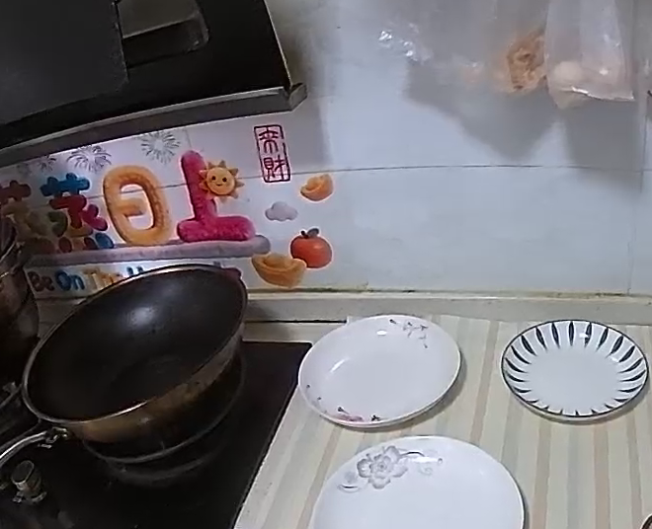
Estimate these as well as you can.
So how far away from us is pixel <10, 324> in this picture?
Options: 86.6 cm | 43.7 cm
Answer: 86.6 cm
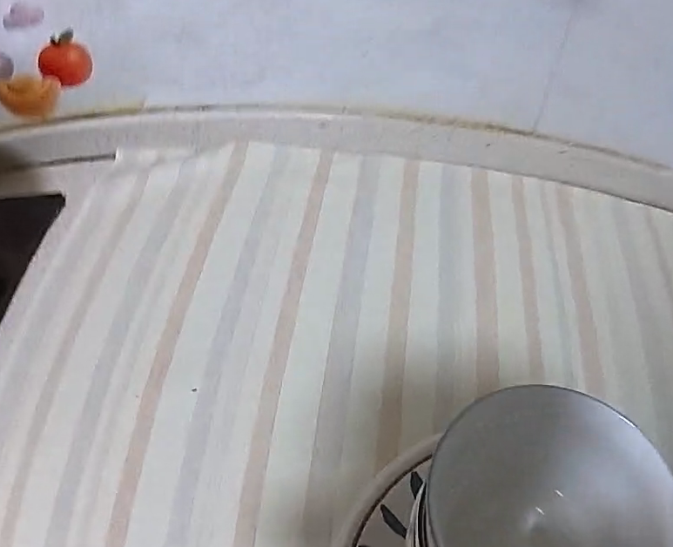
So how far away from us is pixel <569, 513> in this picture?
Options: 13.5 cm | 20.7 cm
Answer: 20.7 cm
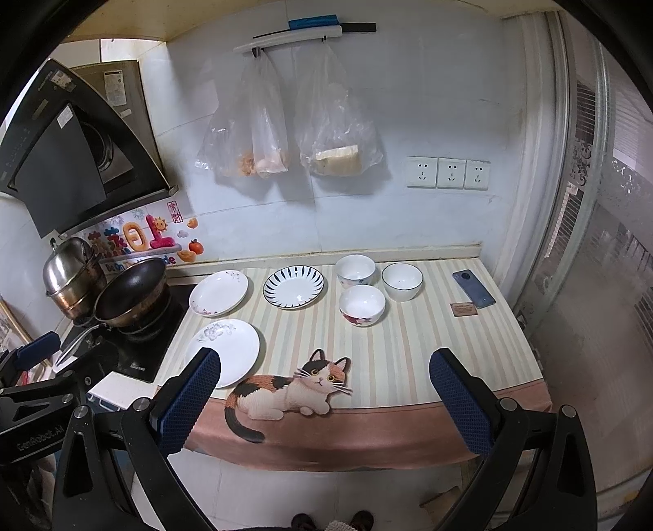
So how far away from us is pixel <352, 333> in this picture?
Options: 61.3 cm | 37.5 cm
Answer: 61.3 cm
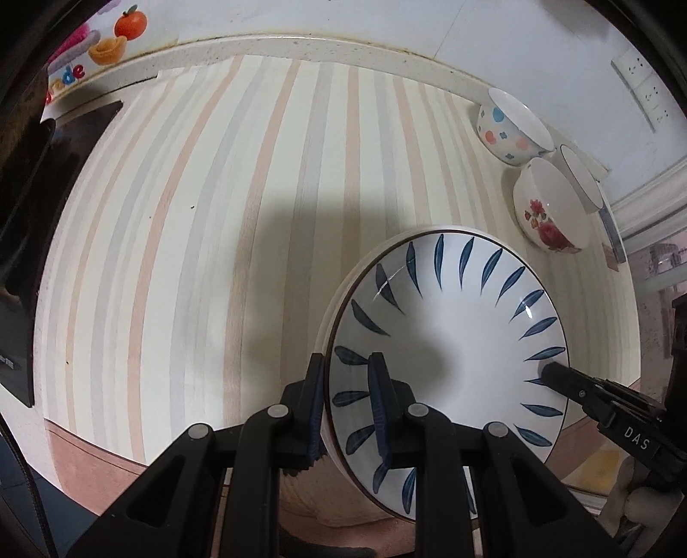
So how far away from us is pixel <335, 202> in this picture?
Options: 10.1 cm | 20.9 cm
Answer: 20.9 cm
